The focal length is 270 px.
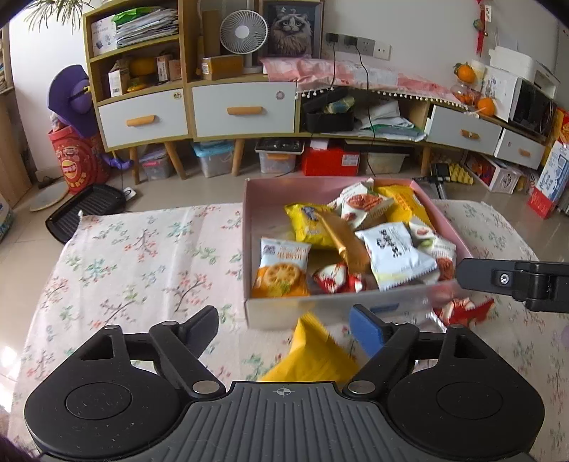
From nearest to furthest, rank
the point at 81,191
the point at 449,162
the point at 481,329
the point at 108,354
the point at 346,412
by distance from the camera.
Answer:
the point at 346,412
the point at 108,354
the point at 481,329
the point at 81,191
the point at 449,162

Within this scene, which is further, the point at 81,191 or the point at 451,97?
the point at 81,191

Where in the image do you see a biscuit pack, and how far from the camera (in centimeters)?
[281, 270], 23.1 centimeters

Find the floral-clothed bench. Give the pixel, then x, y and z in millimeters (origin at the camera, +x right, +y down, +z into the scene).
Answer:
(142, 256), at (-177, 13, 297)

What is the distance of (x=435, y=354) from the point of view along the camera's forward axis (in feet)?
0.270

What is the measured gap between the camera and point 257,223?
33.9 cm

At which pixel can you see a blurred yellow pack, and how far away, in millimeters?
(313, 355), 176 millimeters

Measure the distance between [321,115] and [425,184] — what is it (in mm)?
561

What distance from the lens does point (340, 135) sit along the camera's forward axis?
3.046 feet

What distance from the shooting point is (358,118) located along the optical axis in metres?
0.924

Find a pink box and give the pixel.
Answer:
(441,227)

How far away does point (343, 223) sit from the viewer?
299mm

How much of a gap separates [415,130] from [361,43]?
46.8 centimetres

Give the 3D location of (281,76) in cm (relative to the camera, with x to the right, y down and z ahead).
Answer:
(-1.4, -57.4, 77.1)

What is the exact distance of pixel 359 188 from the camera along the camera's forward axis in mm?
307

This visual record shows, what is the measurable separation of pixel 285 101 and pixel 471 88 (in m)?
1.017

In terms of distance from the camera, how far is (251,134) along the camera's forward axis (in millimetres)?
911

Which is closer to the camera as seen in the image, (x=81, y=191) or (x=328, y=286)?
(x=328, y=286)

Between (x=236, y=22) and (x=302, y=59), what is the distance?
0.944 feet

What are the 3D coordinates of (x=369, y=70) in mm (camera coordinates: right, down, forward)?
(320, -667, 811)

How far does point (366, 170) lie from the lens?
108.0 centimetres
